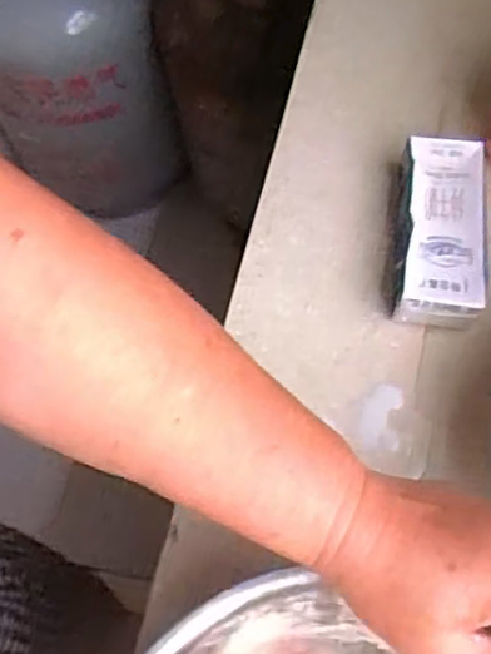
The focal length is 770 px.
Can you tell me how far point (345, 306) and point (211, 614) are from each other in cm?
23.2

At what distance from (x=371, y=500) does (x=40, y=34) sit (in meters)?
1.005

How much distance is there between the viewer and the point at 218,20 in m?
1.049

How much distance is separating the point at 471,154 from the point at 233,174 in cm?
79.2

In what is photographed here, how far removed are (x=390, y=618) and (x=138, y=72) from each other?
100.4cm

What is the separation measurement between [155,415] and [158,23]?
3.019 ft

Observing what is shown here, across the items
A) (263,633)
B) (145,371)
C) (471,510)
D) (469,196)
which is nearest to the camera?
(145,371)

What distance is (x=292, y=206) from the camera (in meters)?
0.550

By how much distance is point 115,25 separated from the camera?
1.108 metres

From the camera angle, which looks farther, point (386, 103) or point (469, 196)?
point (386, 103)

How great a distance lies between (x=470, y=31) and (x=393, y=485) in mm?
434

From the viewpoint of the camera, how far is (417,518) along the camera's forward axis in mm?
333

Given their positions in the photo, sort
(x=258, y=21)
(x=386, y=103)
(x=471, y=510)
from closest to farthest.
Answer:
(x=471, y=510) < (x=386, y=103) < (x=258, y=21)

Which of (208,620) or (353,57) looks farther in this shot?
(353,57)

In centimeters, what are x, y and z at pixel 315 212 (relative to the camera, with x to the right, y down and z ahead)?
(5.0, -8.3, 54.8)

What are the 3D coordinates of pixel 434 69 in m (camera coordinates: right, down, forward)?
(0.154, -0.211, 0.606)

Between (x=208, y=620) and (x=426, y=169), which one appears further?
(x=426, y=169)

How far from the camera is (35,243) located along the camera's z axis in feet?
0.948

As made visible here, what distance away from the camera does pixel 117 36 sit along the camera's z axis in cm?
112.2

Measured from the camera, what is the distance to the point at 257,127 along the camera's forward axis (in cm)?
119.8

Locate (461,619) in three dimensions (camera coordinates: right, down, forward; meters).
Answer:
(0.089, 0.119, 0.317)

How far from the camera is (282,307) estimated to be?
52.3 cm

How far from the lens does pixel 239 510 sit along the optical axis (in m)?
0.320
